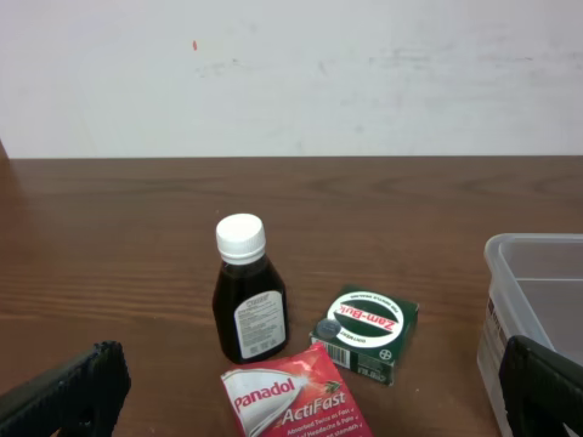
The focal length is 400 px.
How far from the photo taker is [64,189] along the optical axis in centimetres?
56.5

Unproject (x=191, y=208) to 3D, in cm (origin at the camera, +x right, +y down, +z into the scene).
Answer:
(-12.5, -1.3, 50.0)

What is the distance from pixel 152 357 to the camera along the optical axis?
0.995ft

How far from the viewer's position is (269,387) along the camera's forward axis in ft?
0.77

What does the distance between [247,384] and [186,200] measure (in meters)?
0.33

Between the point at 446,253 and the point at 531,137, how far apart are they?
0.30 m

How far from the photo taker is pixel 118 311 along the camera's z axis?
34.9cm

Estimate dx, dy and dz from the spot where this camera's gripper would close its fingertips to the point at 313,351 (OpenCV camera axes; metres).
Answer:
(0.013, 0.054, 0.164)

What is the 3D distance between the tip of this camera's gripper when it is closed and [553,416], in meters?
0.05

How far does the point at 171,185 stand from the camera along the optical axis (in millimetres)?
558

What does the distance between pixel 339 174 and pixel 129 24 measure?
0.35 m

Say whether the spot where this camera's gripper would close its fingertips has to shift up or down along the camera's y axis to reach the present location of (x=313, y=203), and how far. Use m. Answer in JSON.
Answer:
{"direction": "up", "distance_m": 0.053}

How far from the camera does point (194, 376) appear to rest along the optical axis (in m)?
0.29

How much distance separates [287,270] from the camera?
1.263 feet

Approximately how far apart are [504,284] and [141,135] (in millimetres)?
570

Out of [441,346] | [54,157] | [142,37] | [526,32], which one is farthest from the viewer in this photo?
[54,157]

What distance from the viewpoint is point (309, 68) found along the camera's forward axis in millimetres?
546

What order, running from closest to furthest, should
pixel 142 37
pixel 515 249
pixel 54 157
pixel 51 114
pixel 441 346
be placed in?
1. pixel 515 249
2. pixel 441 346
3. pixel 142 37
4. pixel 51 114
5. pixel 54 157

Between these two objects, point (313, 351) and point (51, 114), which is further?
point (51, 114)

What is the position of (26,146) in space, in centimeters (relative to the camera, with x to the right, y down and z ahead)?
(-43.8, -11.9, 66.2)

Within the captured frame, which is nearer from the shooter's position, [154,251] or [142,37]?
[154,251]

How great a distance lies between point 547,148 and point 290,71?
1.291 feet

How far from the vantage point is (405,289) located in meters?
0.35

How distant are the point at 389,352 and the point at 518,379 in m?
0.19

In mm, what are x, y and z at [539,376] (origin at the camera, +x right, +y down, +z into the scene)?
(51, 32, 78)

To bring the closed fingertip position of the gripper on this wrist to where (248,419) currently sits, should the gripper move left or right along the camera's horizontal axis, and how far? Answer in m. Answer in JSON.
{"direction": "left", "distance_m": 0.026}

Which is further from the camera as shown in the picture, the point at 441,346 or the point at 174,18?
the point at 174,18
